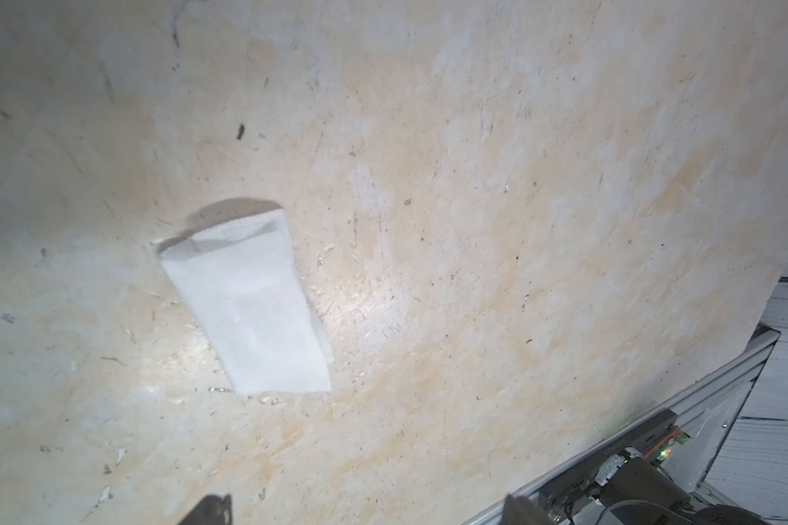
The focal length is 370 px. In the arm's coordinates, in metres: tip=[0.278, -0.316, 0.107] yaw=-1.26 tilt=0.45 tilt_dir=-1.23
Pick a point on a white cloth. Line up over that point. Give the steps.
White cloth: pixel (232, 271)
Where the gripper would land: (269, 338)
Error right in the picture ~ -0.012 m
Error up in the picture ~ 0.037 m
Picture right, in the arm's axes = (cos(yaw), sin(yaw)) = (cos(-1.26), sin(-1.26)) = (0.306, -0.952)
Picture up, in the arm's axes = (-sin(yaw), cos(yaw)) = (0.952, 0.306)
Move = error right * picture right + error up * picture up = -0.012 * (0.306, -0.952) + 0.037 * (0.952, 0.306) = (0.032, 0.023) m
Goal = tip + move = (0.278, -0.316) + (0.032, 0.023) = (0.310, -0.293) m
Length of the move = sqrt(0.032**2 + 0.023**2) = 0.039 m
Lined up to begin with (within 0.02 m)? 0.039 >= 0.02, so no
